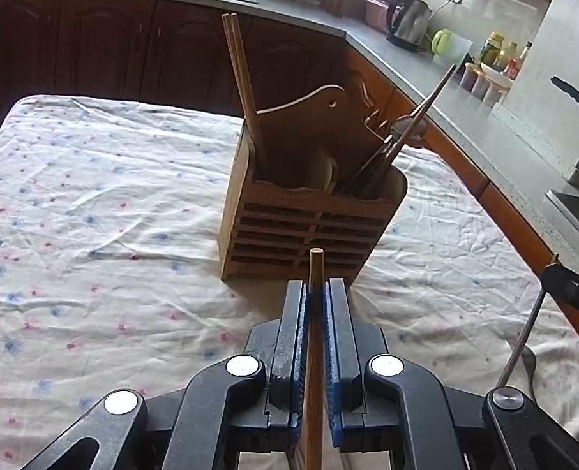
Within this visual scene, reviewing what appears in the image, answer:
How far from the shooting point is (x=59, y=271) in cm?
31.4

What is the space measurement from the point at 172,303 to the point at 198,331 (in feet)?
0.12

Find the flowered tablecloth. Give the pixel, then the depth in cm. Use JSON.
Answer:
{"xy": [75, 231], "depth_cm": 35.3}

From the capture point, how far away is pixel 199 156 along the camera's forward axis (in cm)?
51.2

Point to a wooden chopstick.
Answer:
(313, 384)

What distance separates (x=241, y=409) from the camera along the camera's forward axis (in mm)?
71

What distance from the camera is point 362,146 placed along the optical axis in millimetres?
371

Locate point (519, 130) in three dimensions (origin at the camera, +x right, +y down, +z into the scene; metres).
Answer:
(0.662, -0.287, 0.965)

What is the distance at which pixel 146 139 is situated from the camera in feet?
1.65

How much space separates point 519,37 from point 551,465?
5.159 ft

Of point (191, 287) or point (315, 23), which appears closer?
point (191, 287)

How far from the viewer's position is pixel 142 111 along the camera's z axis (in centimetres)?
55.1

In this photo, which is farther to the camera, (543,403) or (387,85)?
(387,85)

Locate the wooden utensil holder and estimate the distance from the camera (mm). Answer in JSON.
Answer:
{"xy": [308, 212], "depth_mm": 338}

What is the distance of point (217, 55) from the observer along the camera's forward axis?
1310 millimetres

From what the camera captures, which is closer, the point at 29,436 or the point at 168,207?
the point at 29,436

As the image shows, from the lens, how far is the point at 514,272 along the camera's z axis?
0.52m

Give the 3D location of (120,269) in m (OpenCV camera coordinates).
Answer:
(-0.156, 0.035, 0.340)

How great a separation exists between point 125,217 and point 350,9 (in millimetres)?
1722

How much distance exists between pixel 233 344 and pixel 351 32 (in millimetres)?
1348
